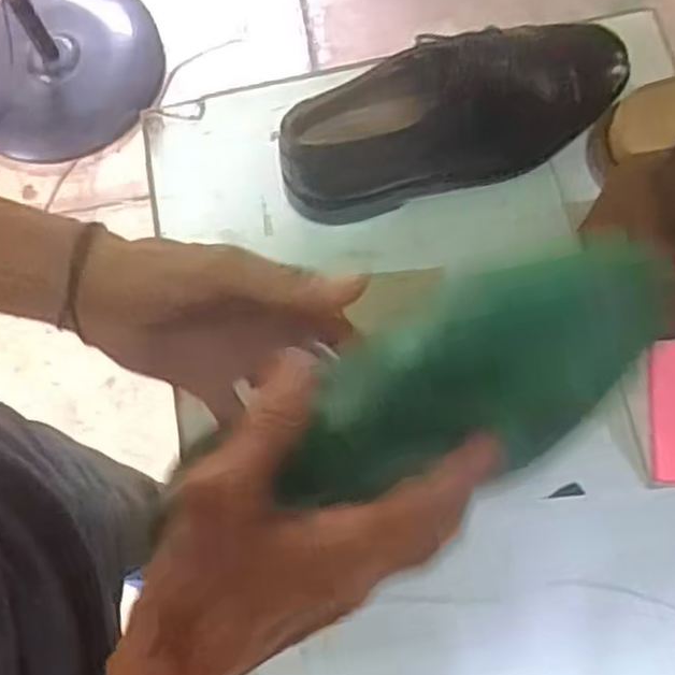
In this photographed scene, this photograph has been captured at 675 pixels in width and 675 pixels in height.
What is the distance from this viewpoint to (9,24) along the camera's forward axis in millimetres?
1471

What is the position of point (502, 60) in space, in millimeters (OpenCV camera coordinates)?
(120, -203, 601)

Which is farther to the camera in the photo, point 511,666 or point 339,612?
point 511,666

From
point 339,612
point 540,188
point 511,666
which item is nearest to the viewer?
point 339,612

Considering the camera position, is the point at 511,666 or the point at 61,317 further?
the point at 511,666

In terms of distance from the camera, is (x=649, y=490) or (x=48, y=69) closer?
(x=649, y=490)

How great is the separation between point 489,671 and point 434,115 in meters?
0.384

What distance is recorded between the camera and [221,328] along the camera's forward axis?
15.90 inches

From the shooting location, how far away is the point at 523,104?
0.625 m

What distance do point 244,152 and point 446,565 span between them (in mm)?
369

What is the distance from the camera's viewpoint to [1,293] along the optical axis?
0.371m

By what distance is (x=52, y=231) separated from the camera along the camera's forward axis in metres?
0.371

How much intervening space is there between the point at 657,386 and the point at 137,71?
126.0 cm

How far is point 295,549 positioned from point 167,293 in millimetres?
135

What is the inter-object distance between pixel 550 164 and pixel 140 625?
51.4 cm

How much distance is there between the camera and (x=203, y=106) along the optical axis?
2.257 feet

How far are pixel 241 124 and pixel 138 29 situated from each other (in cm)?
110.2

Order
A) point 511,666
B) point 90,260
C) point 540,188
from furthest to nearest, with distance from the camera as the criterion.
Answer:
point 540,188 > point 511,666 > point 90,260

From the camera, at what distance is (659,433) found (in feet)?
1.941

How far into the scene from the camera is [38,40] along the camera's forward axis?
4.891 feet

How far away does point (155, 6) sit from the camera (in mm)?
1626

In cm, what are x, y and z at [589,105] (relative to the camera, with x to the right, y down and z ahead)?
(20.1, -18.7, 66.7)

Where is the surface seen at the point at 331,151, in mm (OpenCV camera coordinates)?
(-5, -136, 586)
